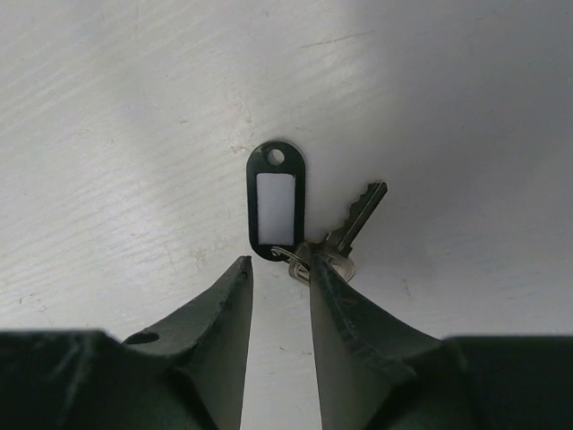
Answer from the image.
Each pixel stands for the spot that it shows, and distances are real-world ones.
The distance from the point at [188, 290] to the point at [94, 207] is 0.057 m.
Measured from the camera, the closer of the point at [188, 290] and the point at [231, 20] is the point at [231, 20].
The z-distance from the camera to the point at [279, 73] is 0.134 m.
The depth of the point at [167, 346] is 0.067 m.
